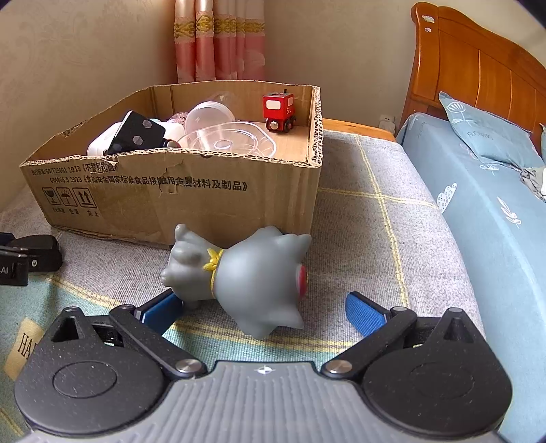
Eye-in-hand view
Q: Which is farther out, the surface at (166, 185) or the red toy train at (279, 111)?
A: the red toy train at (279, 111)
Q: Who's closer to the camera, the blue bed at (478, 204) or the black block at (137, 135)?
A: the black block
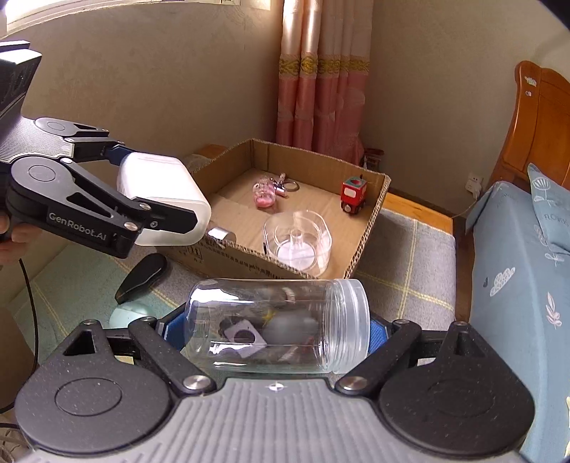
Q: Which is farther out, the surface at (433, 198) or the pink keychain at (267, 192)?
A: the surface at (433, 198)
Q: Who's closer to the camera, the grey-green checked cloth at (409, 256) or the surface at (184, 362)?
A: the surface at (184, 362)
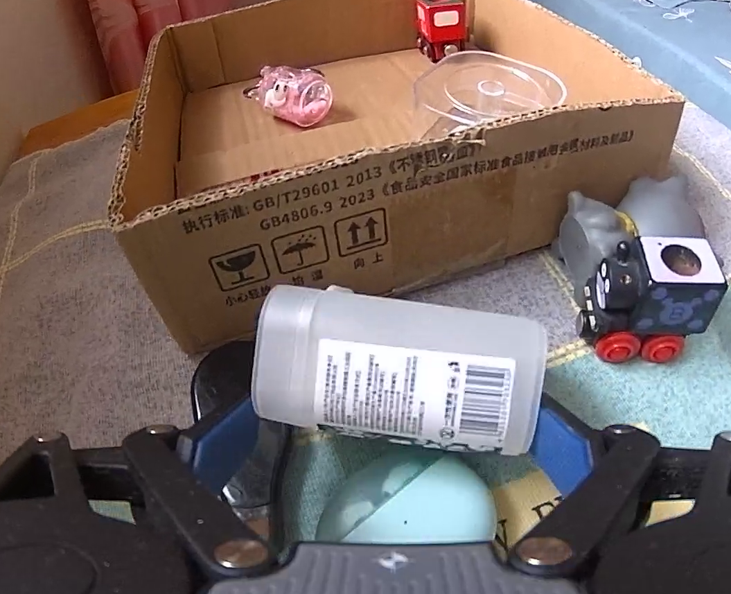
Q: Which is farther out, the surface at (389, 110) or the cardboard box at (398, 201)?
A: the surface at (389, 110)
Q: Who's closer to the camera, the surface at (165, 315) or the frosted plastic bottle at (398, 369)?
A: the frosted plastic bottle at (398, 369)
